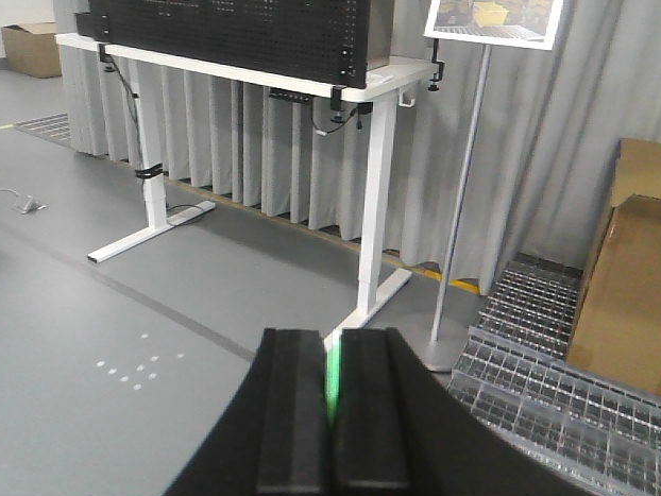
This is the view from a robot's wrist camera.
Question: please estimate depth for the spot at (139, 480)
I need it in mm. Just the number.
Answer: 1241

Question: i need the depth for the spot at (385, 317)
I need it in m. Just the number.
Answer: 1.830

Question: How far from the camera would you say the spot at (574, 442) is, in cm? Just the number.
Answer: 125.0

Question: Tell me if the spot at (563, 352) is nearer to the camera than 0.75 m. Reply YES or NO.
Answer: NO

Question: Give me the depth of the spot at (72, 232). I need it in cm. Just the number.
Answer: 224.0

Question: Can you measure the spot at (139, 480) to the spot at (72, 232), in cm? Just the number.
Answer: 133.9

